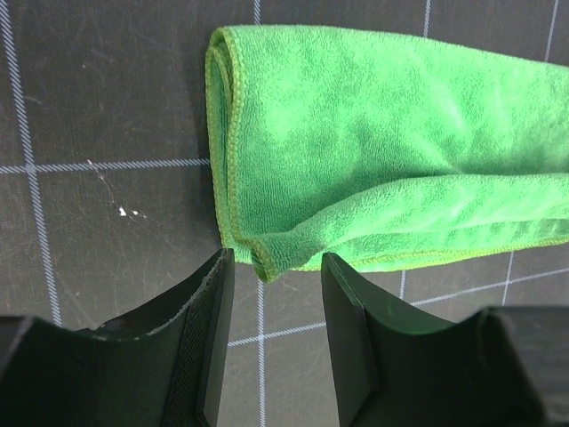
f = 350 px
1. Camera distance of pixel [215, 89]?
16 cm.
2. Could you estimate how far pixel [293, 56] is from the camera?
15 cm.
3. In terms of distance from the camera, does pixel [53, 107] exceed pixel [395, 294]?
No.
